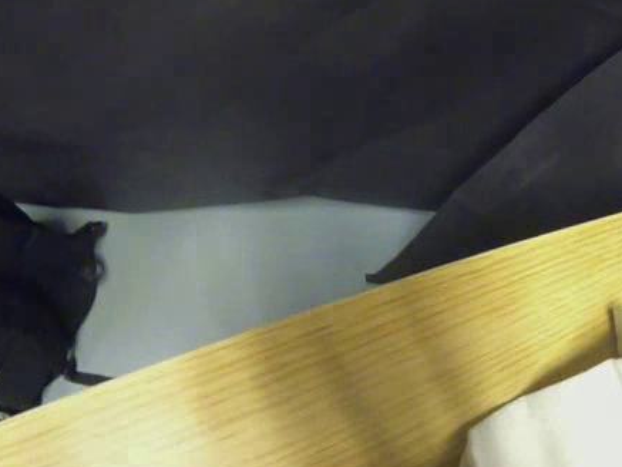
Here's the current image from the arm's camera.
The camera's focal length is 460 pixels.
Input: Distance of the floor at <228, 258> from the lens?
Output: Looks like 0.908 m.
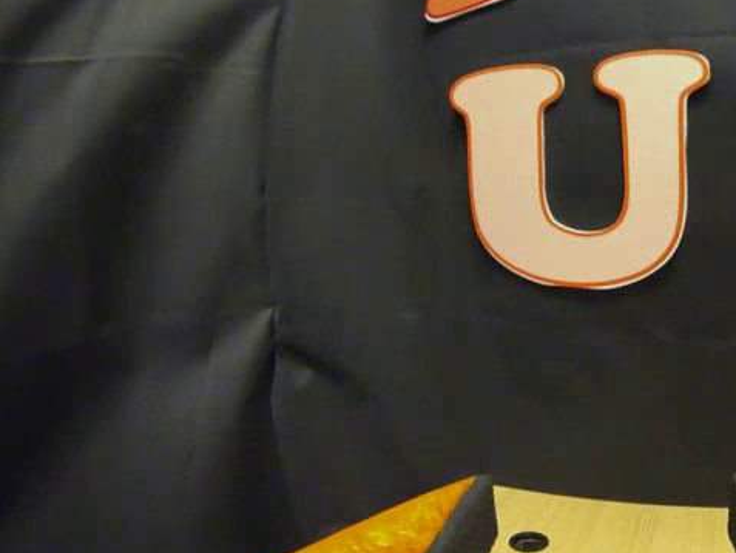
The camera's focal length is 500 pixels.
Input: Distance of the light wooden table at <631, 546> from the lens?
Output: Looks like 0.475 m.
